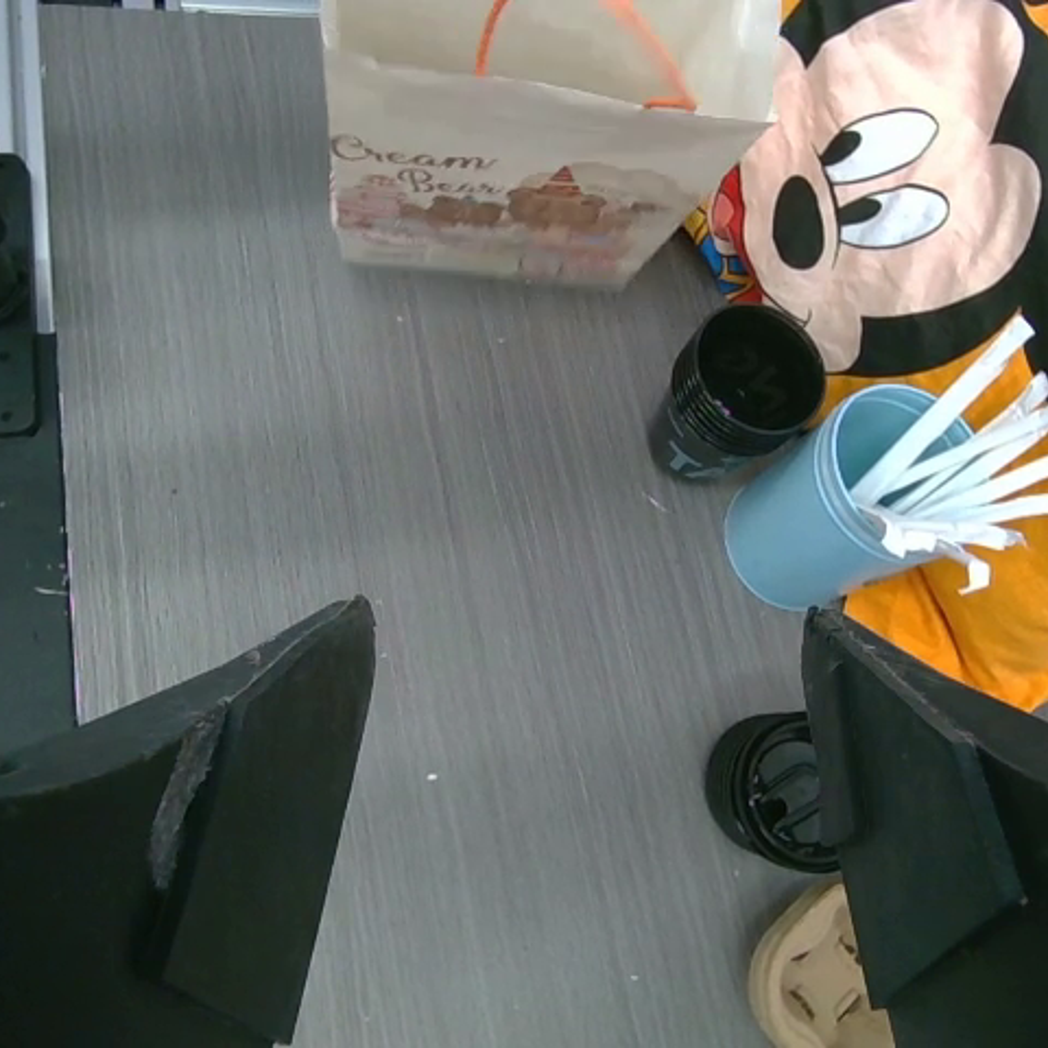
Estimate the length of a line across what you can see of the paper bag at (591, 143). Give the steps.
Physical size ≈ 22.1 cm
Opposite edges: (330, 143), (752, 143)
Size in pixels = 752 - 330 = 422 px
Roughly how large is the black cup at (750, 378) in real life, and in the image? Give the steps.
Physical size ≈ 13.2 cm
Opposite edges: (663, 466), (802, 327)
Size in pixels = √((802 - 663)² + (466 - 327)²) = 197 px
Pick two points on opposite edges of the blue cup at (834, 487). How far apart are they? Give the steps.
Physical size ≈ 9.8 cm
Opposite edges: (813, 433), (872, 579)
Size in pixels = √((872 - 813)² + (579 - 433)²) = 157 px
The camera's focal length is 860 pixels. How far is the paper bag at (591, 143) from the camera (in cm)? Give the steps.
Depth = focal length · physical size / size in pixels = 860 · 22.1 / 422 = 45.0 cm
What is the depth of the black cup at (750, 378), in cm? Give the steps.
Depth = focal length · physical size / size in pixels = 860 · 13.2 / 197 = 57.6 cm
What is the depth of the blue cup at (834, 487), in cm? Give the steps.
Depth = focal length · physical size / size in pixels = 860 · 9.8 / 157 = 53.7 cm
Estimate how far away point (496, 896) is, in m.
0.51
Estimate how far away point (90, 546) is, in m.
0.51
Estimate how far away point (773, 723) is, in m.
0.50
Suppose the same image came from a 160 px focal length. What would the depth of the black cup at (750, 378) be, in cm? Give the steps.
Depth = focal length · physical size / size in pixels = 160 · 13.2 / 197 = 10.7 cm
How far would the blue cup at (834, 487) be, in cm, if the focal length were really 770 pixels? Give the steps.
Depth = focal length · physical size / size in pixels = 770 · 9.8 / 157 = 48.1 cm
